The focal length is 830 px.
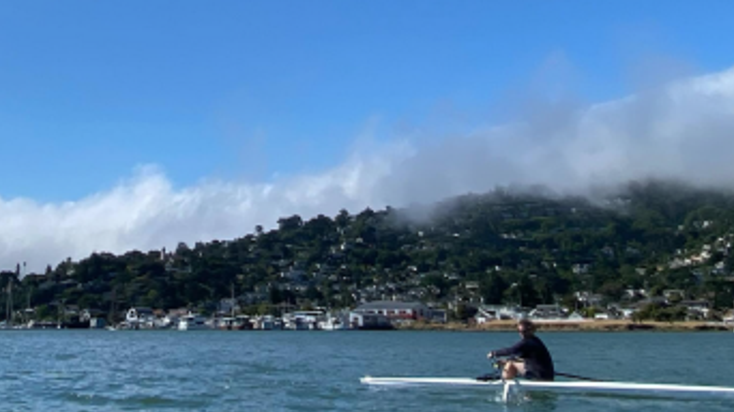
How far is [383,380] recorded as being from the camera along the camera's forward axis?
28.3m

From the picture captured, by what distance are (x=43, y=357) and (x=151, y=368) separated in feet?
60.0

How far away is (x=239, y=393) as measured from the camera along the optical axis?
28.0 metres

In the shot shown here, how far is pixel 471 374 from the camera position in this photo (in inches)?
1555

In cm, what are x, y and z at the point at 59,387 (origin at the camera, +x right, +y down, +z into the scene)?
(-1172, 696, 3058)

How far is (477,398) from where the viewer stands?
25.2m

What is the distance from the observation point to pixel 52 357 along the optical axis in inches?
2283

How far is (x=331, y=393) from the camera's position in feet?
91.1

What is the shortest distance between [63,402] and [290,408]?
7385 millimetres

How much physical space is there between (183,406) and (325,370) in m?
18.4

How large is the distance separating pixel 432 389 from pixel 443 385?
37 cm

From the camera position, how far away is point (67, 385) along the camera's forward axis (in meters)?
31.7

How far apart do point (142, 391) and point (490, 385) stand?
11.8m

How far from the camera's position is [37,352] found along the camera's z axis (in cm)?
6645

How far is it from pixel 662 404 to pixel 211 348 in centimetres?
5821

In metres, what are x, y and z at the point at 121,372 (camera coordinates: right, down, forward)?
(-12.06, 8.21, 39.69)

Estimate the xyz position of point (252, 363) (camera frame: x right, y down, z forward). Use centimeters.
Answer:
(-688, 938, 4881)

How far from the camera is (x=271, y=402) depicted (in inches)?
991
